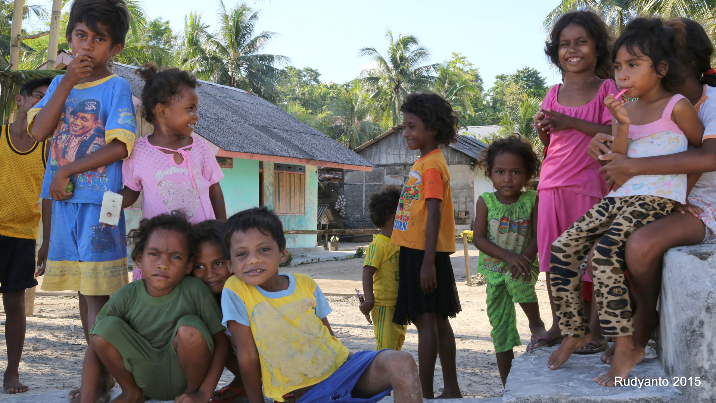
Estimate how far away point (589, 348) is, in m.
2.605
